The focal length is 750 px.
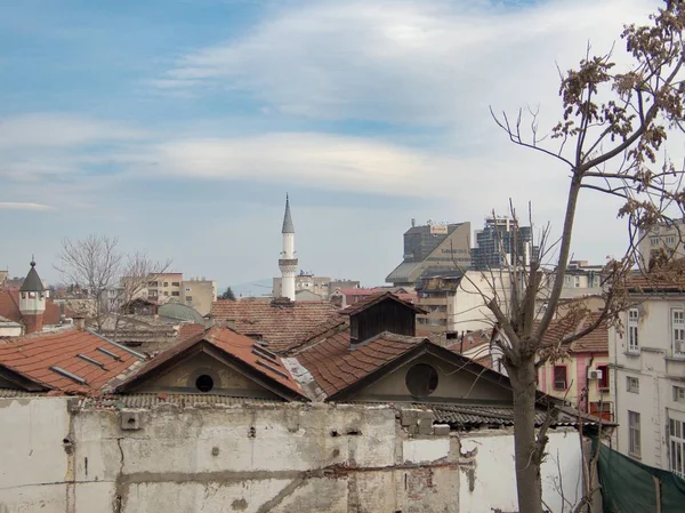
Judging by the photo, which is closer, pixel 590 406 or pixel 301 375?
pixel 301 375

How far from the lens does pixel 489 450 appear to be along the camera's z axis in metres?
13.7

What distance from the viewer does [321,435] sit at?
13.5 m

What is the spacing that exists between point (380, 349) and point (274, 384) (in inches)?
118

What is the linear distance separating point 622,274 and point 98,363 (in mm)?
13656

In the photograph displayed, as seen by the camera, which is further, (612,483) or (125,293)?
(125,293)

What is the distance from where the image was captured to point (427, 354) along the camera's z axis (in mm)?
15094

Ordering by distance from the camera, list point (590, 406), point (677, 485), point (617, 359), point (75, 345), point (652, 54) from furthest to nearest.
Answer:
point (590, 406) > point (617, 359) > point (75, 345) > point (677, 485) > point (652, 54)

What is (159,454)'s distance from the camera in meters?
13.2

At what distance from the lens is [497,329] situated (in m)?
7.77

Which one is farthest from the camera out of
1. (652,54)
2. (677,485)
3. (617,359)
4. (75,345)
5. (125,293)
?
(125,293)

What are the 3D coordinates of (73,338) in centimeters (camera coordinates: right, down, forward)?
(-728, 223, 2028)

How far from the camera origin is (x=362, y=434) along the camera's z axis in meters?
13.6

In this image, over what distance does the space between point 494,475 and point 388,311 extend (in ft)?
21.9

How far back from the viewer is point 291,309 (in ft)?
103

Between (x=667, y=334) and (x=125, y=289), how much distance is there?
95.8ft

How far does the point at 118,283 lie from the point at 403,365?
3046 cm

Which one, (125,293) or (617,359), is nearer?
(617,359)

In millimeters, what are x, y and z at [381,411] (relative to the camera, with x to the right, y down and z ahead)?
(714, 2814, 13578)

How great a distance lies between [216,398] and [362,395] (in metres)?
2.89

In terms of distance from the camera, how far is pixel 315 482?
1350 centimetres

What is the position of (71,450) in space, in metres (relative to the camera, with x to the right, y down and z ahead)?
(-4.70, 3.37, 13.00)

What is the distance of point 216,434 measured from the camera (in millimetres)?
13312
